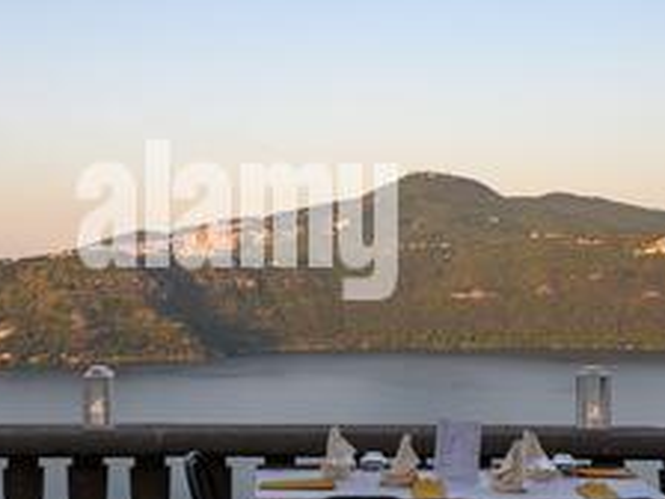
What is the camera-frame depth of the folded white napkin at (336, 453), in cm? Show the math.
Opposite edges: (340, 427), (330, 478)
Real span parallel to the image plane ~ 19.4 cm
Span in the image = sqrt((340 - 330)**2 + (478 - 427)**2) = 52 px
Focal length ~ 1170 px
Distance from the camera = focal length * real span / span in the image = 1170 * 19.4 / 52 = 436.5 cm
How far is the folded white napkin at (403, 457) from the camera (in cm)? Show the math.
Opposite edges: (410, 433), (384, 485)
Real span parallel to the image plane ~ 21.3 cm
Span in the image = sqrt((410 - 384)**2 + (485 - 433)**2) = 58 px
Distance from the camera = focal length * real span / span in the image = 1170 * 21.3 / 58 = 429.7 cm
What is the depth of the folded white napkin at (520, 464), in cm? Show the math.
Opposite edges: (491, 486), (546, 453)
Real span parallel to the image plane ~ 23.1 cm
Span in the image = sqrt((546 - 491)**2 + (486 - 453)**2) = 64 px
Distance from the camera = focal length * real span / span in the image = 1170 * 23.1 / 64 = 422.3 cm
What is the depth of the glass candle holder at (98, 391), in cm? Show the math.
Opposite edges: (98, 363), (98, 426)
Real span parallel to the image plane ~ 25.9 cm
Span in the image = 426 - 363 = 63 px
Distance from the camera = focal length * real span / span in the image = 1170 * 25.9 / 63 = 481.0 cm
